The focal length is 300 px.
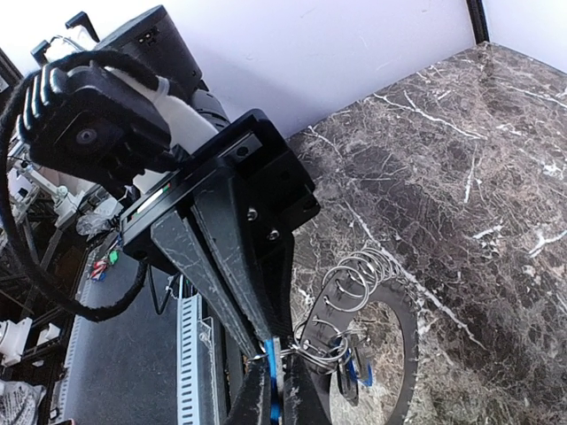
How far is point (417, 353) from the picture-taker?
255mm

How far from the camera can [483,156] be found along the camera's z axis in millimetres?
359

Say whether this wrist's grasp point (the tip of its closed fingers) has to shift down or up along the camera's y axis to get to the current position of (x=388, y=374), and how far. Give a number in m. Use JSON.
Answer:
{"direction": "down", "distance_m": 0.107}

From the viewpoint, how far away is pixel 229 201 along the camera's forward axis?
12.3 cm

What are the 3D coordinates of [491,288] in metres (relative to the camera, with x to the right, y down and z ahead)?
(0.224, 0.078, 0.254)

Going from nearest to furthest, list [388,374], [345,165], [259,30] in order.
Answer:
1. [388,374]
2. [345,165]
3. [259,30]

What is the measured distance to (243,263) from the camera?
0.115m

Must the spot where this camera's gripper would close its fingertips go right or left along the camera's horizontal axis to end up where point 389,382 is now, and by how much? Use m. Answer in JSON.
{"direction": "right", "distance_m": 0.111}

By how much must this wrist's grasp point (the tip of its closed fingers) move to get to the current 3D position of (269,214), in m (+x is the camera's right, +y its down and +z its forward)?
(-0.003, -0.051, 0.060)

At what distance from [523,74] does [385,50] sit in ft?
1.025

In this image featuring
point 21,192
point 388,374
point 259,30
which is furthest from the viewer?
point 21,192

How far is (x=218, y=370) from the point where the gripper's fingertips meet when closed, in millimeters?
308

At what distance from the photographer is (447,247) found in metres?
0.312

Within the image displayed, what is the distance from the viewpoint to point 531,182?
0.292 m

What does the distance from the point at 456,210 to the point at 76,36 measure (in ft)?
1.788

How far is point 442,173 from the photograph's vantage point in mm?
381

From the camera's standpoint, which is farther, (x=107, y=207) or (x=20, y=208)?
(x=20, y=208)

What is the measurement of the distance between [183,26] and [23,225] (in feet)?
11.452

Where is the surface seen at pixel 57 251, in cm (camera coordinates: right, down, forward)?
(-268.4, 46.1, 305.8)

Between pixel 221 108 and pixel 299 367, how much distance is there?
7.58 inches

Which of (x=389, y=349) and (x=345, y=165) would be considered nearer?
(x=389, y=349)

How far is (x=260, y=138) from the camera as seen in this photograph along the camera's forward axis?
5.68 inches

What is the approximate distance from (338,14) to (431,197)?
1.439ft

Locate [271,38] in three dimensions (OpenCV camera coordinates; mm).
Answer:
(-8, -358, 552)

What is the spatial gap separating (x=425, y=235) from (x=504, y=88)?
358mm

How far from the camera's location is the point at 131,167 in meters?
0.105

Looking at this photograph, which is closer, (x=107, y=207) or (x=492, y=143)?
(x=492, y=143)
